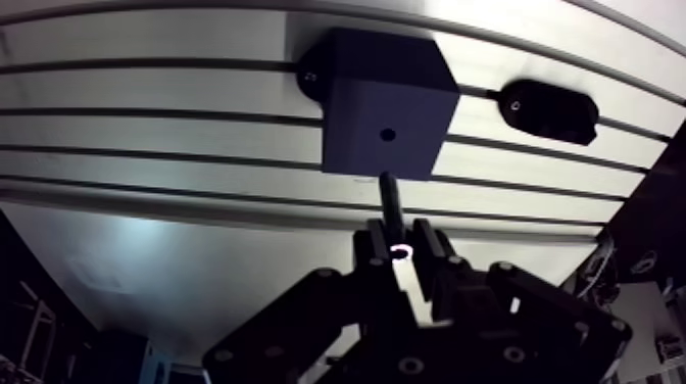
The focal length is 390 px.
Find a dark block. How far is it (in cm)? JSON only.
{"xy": [375, 75], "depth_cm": 21.4}
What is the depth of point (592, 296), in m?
2.033
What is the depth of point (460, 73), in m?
0.277
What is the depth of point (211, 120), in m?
0.313
